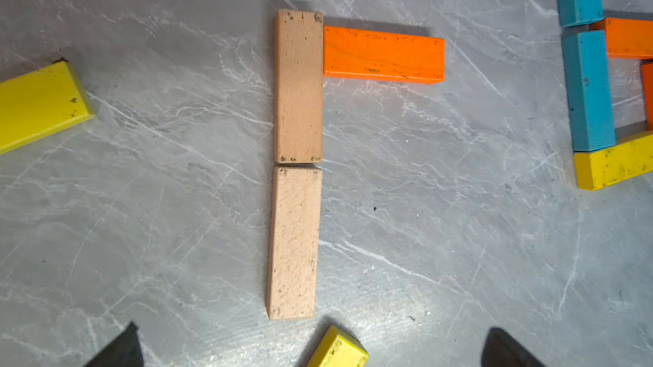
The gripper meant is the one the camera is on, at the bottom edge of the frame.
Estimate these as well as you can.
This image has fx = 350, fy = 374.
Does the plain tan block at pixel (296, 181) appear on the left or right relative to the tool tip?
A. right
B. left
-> B
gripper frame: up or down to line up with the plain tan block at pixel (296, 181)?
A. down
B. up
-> A
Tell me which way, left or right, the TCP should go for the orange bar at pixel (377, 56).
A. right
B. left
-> A
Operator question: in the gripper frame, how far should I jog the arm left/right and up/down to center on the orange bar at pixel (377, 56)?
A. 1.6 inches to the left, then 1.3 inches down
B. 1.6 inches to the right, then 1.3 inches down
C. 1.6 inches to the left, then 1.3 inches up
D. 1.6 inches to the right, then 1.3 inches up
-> D
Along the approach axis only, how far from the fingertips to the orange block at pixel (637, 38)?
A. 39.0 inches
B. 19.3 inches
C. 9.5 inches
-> C
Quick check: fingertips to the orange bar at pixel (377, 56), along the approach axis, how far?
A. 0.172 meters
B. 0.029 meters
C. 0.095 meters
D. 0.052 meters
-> A
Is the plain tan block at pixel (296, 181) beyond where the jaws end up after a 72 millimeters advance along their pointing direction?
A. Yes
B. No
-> A
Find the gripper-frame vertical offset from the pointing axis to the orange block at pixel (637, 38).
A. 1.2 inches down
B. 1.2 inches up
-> B
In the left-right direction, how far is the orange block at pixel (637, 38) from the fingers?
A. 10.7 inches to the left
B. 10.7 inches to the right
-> B
